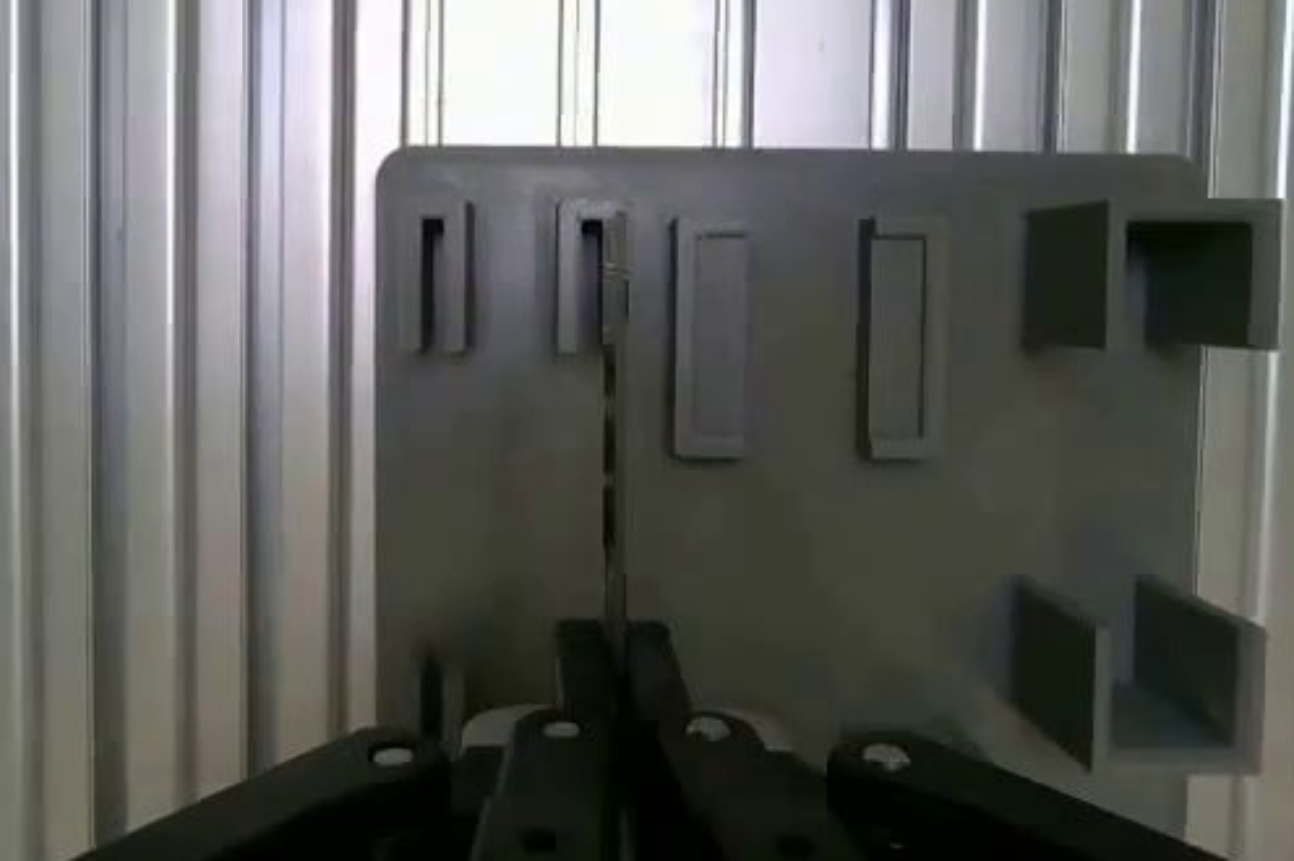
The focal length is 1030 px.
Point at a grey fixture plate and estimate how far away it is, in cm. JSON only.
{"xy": [833, 572], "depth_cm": 25.6}
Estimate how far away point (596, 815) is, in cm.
9.1
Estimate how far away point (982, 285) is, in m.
0.255
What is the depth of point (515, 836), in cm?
8.7
